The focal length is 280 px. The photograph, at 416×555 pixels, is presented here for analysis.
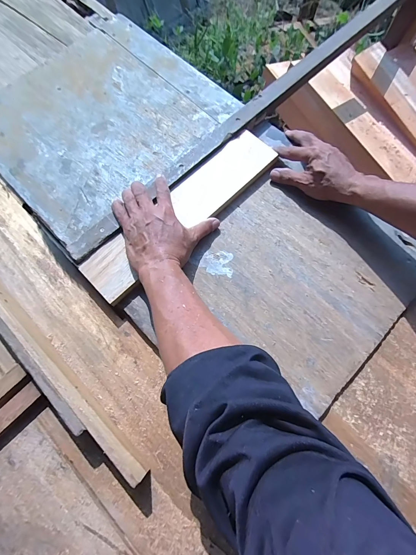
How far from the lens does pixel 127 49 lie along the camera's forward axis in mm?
586

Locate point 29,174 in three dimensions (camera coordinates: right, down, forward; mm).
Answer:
(-308, -177, 486)

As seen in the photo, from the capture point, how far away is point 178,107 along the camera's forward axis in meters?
0.53

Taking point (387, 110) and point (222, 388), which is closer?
point (222, 388)

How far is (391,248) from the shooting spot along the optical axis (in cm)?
43.9

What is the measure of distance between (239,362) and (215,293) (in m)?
0.20

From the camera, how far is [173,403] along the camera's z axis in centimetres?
21.8

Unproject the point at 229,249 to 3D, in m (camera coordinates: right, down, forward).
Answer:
(0.034, -0.043, 0.434)

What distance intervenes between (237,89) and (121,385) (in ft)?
3.64

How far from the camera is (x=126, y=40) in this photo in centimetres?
59.3

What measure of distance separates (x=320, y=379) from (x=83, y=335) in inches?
13.22

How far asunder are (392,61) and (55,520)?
1.06 m

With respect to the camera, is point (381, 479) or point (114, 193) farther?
point (114, 193)

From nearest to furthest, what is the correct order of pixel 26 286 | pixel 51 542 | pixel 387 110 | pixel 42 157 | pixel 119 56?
pixel 51 542 < pixel 26 286 < pixel 42 157 < pixel 119 56 < pixel 387 110

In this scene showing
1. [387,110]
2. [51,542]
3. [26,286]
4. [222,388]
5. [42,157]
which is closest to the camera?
[222,388]

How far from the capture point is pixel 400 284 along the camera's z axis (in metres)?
0.41

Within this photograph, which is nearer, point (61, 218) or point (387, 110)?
point (61, 218)

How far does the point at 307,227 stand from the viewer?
0.44m

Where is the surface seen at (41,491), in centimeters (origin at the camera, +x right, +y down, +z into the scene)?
(-20.7, 26.5, 34.9)

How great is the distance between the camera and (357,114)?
25.01 inches

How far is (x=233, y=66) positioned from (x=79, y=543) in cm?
137.2

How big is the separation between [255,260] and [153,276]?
0.17m

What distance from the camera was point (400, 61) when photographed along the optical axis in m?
0.67
